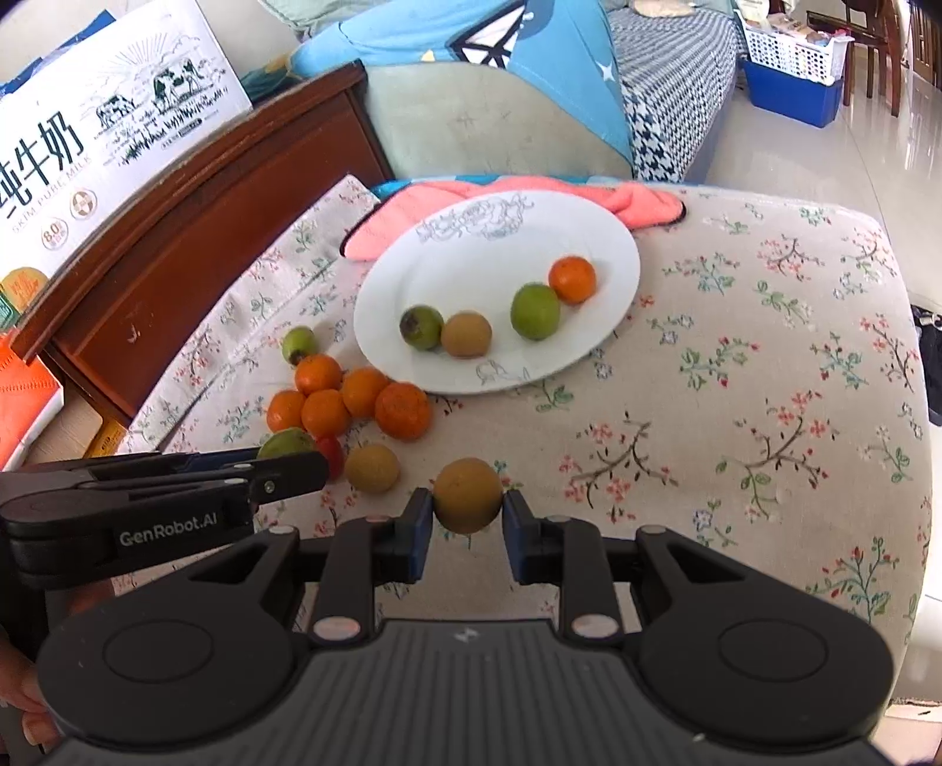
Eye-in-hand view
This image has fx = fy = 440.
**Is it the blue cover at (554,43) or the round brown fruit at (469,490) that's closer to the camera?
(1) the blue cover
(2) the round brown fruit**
2

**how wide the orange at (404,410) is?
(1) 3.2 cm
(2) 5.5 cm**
1

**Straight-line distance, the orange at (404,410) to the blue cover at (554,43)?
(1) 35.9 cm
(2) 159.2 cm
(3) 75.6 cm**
1

